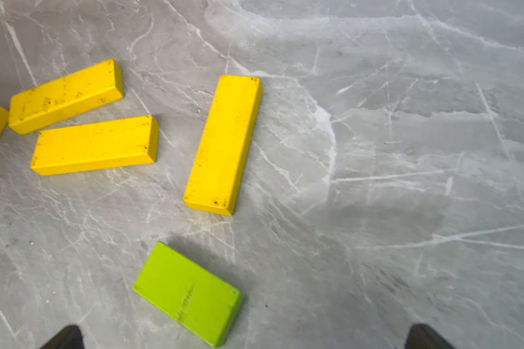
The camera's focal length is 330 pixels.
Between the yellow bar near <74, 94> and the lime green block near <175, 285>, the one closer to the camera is the lime green block.
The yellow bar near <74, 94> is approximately 33 millimetres in width.
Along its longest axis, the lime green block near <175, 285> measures 59 millimetres.
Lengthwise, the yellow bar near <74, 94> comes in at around 95 millimetres.
